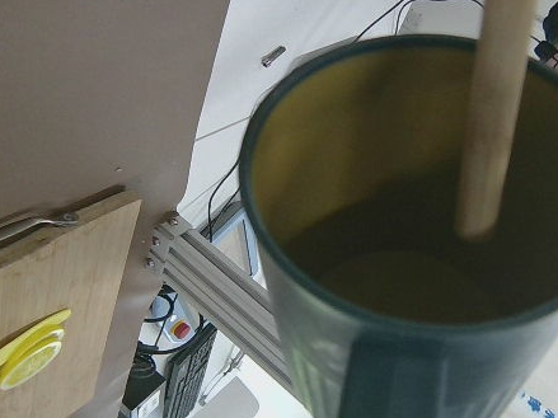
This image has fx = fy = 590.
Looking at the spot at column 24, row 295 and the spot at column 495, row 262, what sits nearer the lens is the spot at column 495, row 262.
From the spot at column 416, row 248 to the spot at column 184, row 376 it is 1236 millimetres.
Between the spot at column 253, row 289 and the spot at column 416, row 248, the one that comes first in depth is the spot at column 416, row 248.
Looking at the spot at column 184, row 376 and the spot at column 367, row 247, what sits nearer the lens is the spot at column 367, row 247.
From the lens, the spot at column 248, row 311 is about 566 millimetres away.
